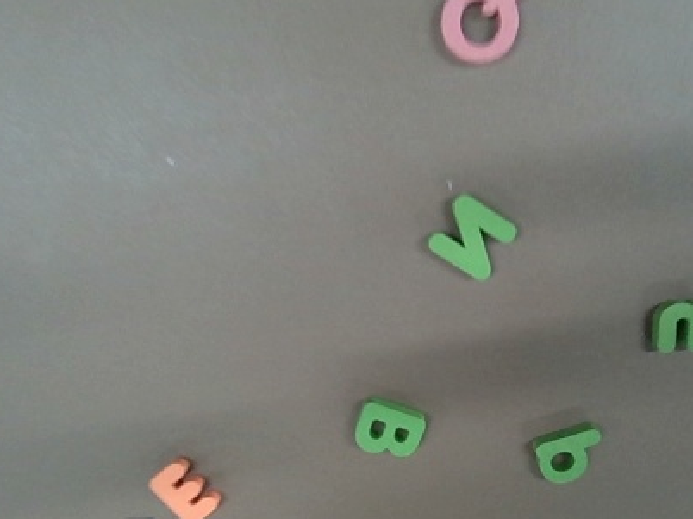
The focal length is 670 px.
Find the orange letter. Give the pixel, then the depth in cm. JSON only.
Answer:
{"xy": [187, 490], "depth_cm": 32.9}

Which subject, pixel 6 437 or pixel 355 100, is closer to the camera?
pixel 355 100

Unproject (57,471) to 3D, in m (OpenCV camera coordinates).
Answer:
(-0.145, 0.107, 0.339)

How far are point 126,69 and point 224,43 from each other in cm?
4.5

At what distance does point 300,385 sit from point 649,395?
0.17m

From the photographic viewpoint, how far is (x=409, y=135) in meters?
0.30

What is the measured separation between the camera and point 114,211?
31.6cm

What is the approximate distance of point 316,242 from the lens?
31.3 centimetres

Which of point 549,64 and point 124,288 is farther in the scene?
point 124,288

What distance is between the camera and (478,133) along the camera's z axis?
30.2 centimetres

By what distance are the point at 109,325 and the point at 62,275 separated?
0.03 metres

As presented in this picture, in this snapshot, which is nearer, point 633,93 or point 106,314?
point 633,93

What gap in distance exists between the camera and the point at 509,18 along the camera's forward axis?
0.937ft

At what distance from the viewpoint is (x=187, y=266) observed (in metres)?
0.32

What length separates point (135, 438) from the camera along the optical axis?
0.33 meters

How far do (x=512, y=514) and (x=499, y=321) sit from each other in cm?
10.3

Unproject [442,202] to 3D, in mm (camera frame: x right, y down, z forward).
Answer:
(44, -26, 307)

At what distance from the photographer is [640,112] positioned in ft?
0.97
